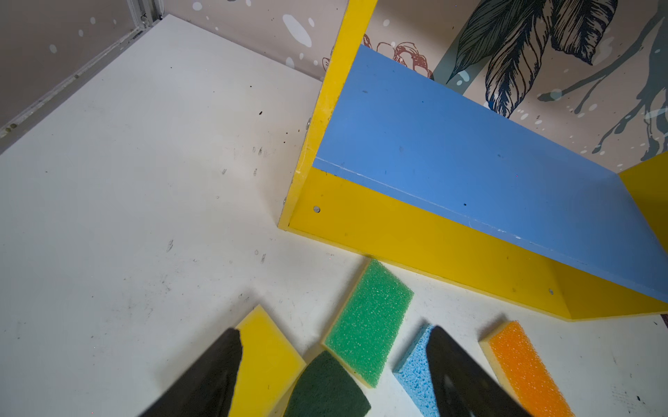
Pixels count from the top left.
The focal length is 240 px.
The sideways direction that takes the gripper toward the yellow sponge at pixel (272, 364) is left.
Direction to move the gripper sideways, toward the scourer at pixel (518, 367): right.
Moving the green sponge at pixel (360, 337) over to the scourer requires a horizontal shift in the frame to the right.
